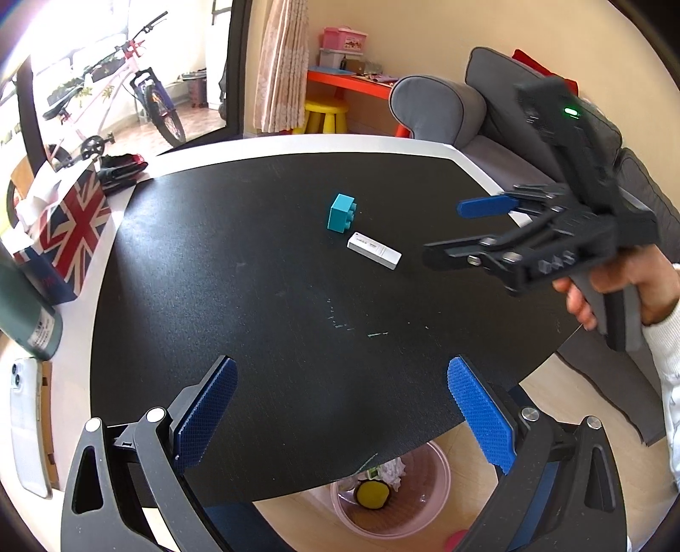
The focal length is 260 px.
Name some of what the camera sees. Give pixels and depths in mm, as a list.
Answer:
- worktop (255,297): 226 mm

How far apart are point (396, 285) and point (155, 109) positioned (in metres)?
1.525

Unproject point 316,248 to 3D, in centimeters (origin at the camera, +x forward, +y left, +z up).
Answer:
(27.5, 2.9, 4.2)

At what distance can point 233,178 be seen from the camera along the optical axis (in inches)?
13.21

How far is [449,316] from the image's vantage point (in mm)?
249

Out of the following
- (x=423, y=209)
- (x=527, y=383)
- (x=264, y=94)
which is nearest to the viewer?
(x=423, y=209)

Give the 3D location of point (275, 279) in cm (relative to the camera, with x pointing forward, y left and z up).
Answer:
(24.3, 6.4, 0.8)

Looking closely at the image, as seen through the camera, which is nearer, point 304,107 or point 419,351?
point 419,351

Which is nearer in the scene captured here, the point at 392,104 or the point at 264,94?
the point at 392,104

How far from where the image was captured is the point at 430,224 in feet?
1.102

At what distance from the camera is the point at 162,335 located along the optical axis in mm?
187

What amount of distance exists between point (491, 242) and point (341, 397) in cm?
15.0

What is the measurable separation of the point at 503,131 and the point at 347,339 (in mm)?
1160

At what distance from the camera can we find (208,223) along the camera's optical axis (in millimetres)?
274

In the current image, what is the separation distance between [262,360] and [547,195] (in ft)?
0.846

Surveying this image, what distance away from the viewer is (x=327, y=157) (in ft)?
1.342

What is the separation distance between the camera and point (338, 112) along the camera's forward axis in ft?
3.839

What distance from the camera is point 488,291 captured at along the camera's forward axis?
0.281 m
